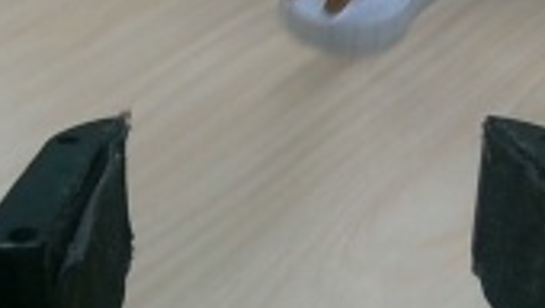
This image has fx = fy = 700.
what's the real distance the spot at pixel (533, 206) to the spot at pixel (325, 81)
In centimetres, please. Just the number.
19.9
I want to know how far the spot at pixel (213, 293) is from the camera. In centimetres, please. Just the number.
22.6
Please estimate how far the spot at pixel (72, 162) lies from the spot at pixel (36, 287). In centimetres, please. Just the number.
2.2
